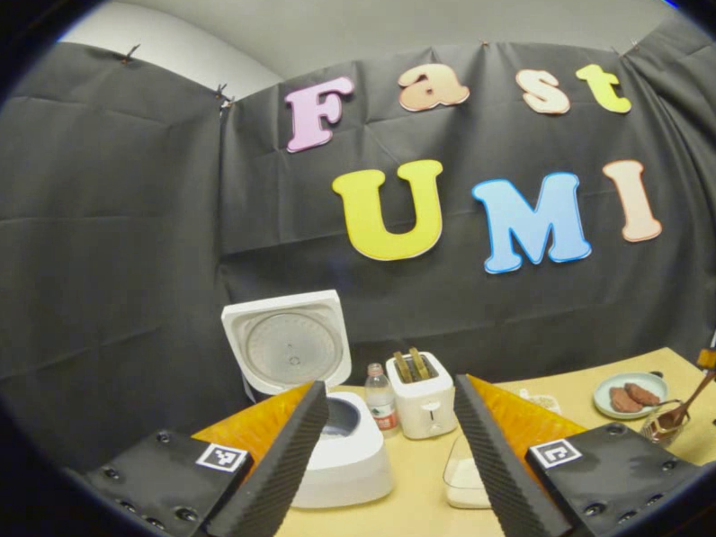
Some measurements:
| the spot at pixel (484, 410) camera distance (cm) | 10.1 |
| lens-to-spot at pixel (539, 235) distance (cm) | 72.5 |
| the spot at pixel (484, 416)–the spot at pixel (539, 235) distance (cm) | 81.4 |
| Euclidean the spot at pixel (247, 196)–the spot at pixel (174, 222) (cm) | 31.5 |
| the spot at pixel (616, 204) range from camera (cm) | 60.9 |
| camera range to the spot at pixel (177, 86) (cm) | 82.6 |
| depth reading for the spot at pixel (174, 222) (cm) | 88.6 |
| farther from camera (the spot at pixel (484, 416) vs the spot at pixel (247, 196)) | spot at pixel (247, 196) |
